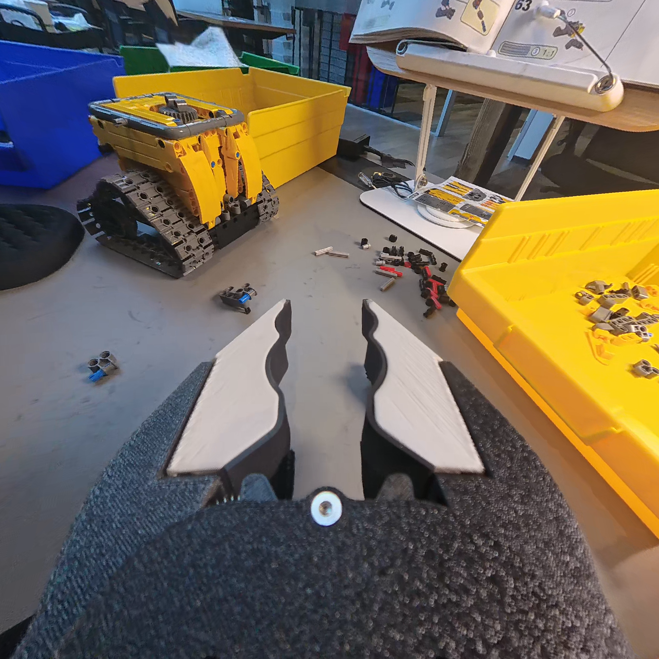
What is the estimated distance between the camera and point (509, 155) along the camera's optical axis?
3.000 m

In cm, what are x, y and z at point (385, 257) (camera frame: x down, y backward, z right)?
(-8.1, -31.0, 6.3)

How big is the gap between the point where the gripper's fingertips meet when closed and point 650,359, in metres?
0.299

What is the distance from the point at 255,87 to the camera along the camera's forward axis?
1.750 ft

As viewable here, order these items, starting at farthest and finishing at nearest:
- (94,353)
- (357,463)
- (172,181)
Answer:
1. (172,181)
2. (94,353)
3. (357,463)

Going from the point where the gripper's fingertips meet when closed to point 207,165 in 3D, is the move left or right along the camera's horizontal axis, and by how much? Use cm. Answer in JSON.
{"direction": "left", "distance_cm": 10.0}

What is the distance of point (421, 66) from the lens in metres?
0.292

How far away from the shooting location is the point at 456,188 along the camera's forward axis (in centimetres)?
48.5

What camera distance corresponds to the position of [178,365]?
0.202 m

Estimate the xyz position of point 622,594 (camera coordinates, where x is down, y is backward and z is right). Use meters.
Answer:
(0.133, -0.138, 0.147)

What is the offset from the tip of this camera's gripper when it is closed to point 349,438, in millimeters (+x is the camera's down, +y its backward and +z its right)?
(85, -26, 13)

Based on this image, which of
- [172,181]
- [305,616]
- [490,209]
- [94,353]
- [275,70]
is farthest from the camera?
[275,70]

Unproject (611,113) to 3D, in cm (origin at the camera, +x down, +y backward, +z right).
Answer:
(-17.8, -22.8, 23.3)

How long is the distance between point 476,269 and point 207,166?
0.781 ft

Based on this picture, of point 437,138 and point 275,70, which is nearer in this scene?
point 275,70

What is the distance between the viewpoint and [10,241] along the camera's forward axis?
0.248 meters

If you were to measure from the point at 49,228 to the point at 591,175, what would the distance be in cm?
223.3

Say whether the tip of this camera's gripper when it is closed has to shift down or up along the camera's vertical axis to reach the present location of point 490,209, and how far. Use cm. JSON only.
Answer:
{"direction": "up", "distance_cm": 16.5}

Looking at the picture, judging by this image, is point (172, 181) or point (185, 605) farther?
point (172, 181)

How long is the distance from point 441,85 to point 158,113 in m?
0.285

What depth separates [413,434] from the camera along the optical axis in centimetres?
6.9

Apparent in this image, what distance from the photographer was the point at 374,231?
14.24 inches

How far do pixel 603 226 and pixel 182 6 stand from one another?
4462mm

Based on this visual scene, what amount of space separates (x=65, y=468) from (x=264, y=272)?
20.4 centimetres

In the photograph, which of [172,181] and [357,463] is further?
[172,181]

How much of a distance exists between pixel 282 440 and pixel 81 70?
22.68 inches

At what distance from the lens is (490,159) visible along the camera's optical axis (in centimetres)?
168.4
